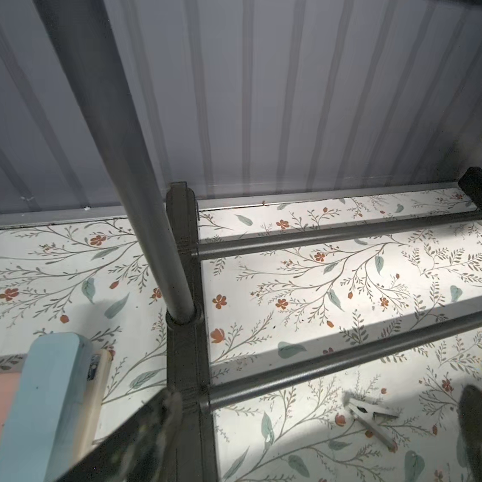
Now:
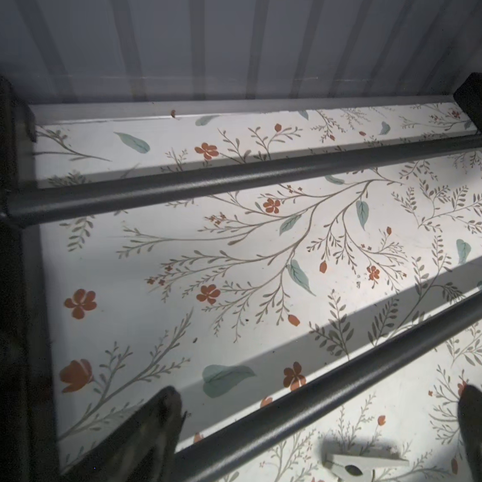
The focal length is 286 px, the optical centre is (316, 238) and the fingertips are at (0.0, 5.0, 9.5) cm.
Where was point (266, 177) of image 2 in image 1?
[317, 239]
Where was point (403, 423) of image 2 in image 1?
[399, 396]
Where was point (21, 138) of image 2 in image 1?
[196, 218]
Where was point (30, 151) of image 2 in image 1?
[197, 225]
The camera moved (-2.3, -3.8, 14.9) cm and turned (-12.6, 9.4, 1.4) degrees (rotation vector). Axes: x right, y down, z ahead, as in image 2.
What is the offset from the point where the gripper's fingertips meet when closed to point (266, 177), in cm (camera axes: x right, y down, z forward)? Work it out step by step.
In image 1: (317, 239)
Lens distortion: small
Without the rotation = (317, 239) rotated by (12.6, -9.4, -1.4) degrees = (268, 175)
Parallax in x = 268 − 266 = 2 px, too small to triangulate
Depth ≈ 22.8 cm
Right of the camera ≈ -4.0 cm
Down from the camera ≈ -4.5 cm
Offset = (right, down, depth) − fingertips = (-4.0, -4.5, 22.8) − (0.0, 5.0, 9.5) = (-4.0, -9.5, 13.3) cm
If I closed now, would that point be between the fingertips? no
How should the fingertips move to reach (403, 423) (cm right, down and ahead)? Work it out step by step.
In image 1: (399, 396)
Lens distortion: small
Without the rotation = (399, 396) rotated by (12.6, -9.4, -1.4) degrees = (348, 317)
Parallax in y = 317 − 423 = -106 px
Pixels from centre = 317 − 238 = 79 px
Depth = (focal length × move down − pixels from centre × move ahead) / parallax = (286 × (-3.8) − 79 × 14.9) / (-106) = (-1086.8 − 1177.1) / (-106) = -2263.9 / (-106) = 21.4 cm
Right of the camera ≈ 6.6 cm
Down from the camera ≈ 13.0 cm
Offset = (right, down, depth) − fingertips = (6.6, 13.0, 21.4) − (0.0, 5.0, 9.5) = (6.6, 8.0, 11.9) cm
If I closed now, would that point be between the fingertips? no
